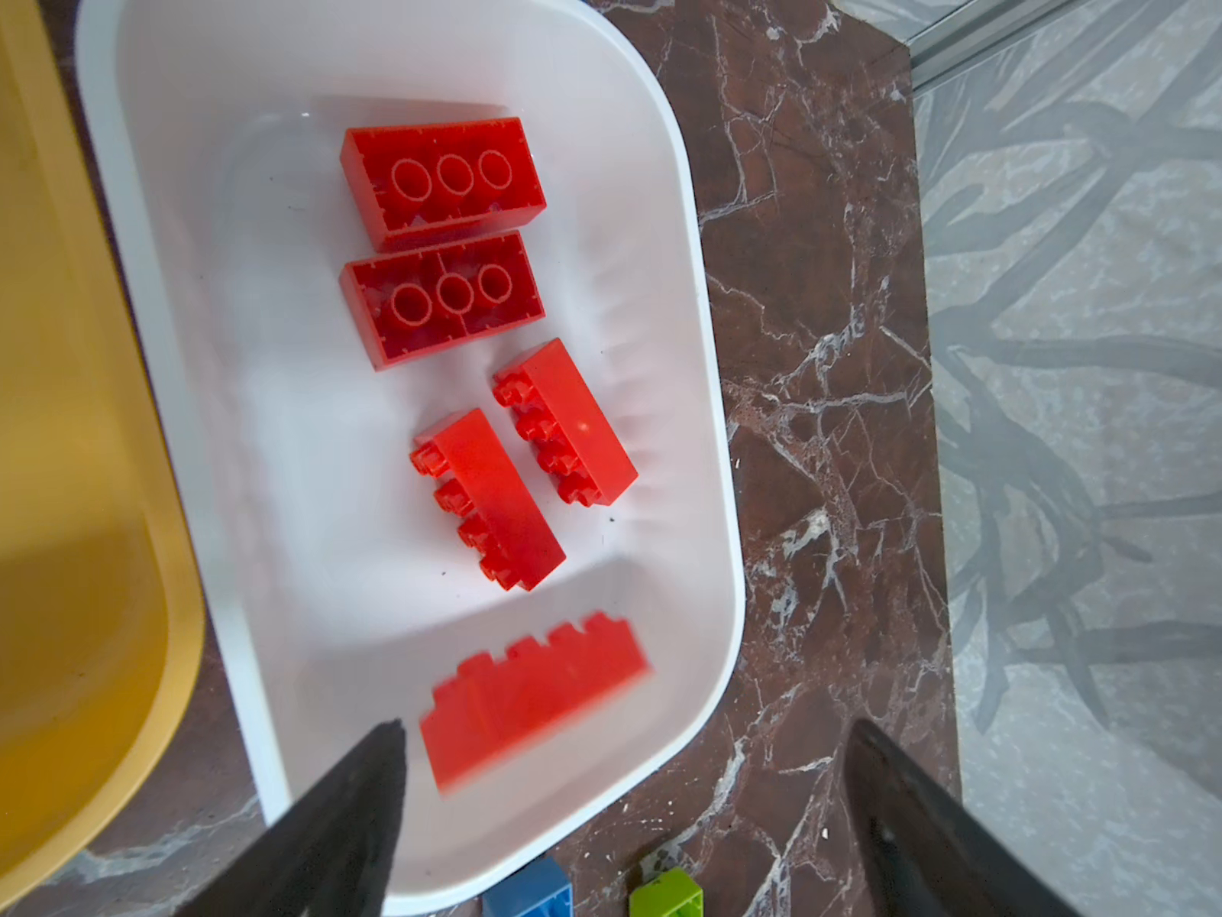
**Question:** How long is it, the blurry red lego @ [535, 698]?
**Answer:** 3 in

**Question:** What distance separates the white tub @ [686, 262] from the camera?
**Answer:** 8 in

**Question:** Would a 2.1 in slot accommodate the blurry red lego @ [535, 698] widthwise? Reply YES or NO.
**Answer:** YES

